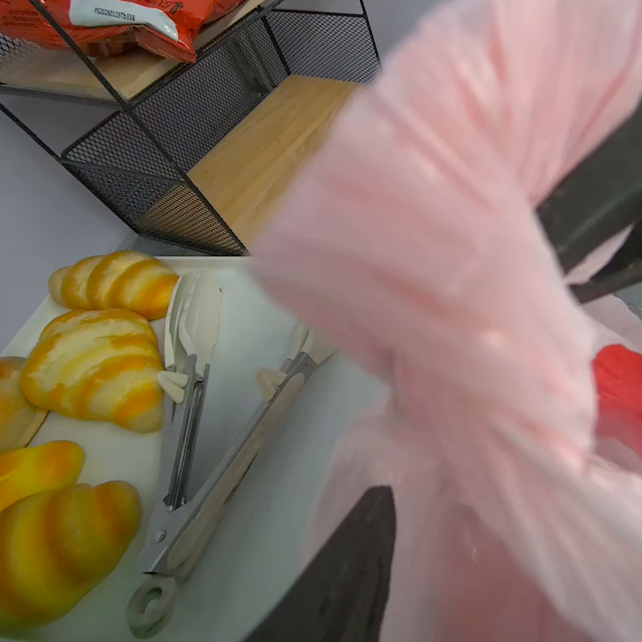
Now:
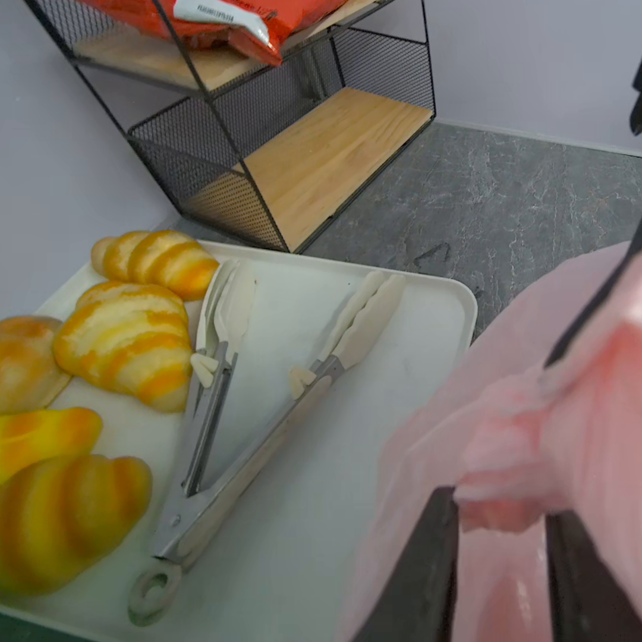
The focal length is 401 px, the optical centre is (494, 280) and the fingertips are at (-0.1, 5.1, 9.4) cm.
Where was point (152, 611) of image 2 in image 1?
[152, 623]
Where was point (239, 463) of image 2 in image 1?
[218, 471]
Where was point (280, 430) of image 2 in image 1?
[257, 433]
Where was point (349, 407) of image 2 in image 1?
[328, 399]
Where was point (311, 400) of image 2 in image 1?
[286, 400]
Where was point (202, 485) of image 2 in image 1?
[186, 498]
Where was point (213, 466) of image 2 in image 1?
[197, 477]
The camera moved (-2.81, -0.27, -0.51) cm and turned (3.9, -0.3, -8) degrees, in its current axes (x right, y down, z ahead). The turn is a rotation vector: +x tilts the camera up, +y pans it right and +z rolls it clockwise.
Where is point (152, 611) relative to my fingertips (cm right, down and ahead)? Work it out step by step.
Match in image 1: (152, 623)
Lens distortion: small
Without the rotation = (152, 623) rotated by (-3.9, 0.3, 8) degrees = (87, 616)
Shift in x = 87 − 152 = -65 px
Pixels from centre = 87 − 494 = -407 px
Depth = (focal length × move right − pixels from centre × move ahead) / shift = (401 × (-2.81) − (-407) × (-0.51)) / (-65) = (-1126.81 − 207.57) / (-65) = -1334.38 / (-65) = 20.5 cm
Right of the camera ≈ -17.5 cm
Down from the camera ≈ 15.8 cm
From the fingertips = (right, down, depth) − fingertips = (-17.5, 15.8, 20.5) − (-0.1, 5.1, 9.4) = (-17.4, 10.7, 11.1) cm
Between the fingers? no
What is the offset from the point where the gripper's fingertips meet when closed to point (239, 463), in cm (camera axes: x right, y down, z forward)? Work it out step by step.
Match in image 1: (218, 471)
Lens distortion: small
Without the rotation = (218, 471) rotated by (-3.9, 0.3, 8) degrees = (186, 463)
Shift in x = 186 − 239 = -53 px
Pixels from centre = 186 − 494 = -308 px
Depth = (focal length × move right − pixels from centre × move ahead) / shift = (401 × (-2.81) − (-308) × (-0.51)) / (-53) = (-1126.81 − 157.08) / (-53) = -1283.89 / (-53) = 24.2 cm
Right of the camera ≈ -15.4 cm
Down from the camera ≈ 10.4 cm
From the fingertips = (right, down, depth) − fingertips = (-15.4, 10.4, 24.2) − (-0.1, 5.1, 9.4) = (-15.3, 5.3, 14.8) cm
Between the fingers? no
